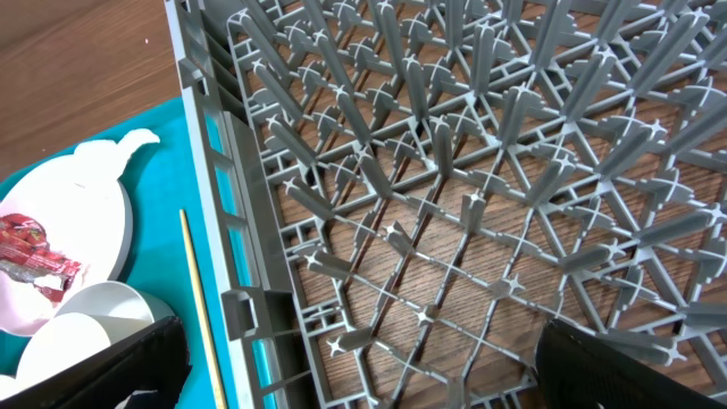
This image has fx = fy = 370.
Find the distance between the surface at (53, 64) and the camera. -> 489mm
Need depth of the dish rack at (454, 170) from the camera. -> 297mm
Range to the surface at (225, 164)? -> 287mm
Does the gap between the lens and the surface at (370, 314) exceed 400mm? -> No
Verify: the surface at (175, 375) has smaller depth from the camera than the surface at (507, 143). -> Yes
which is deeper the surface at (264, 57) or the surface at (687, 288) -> The surface at (264, 57)
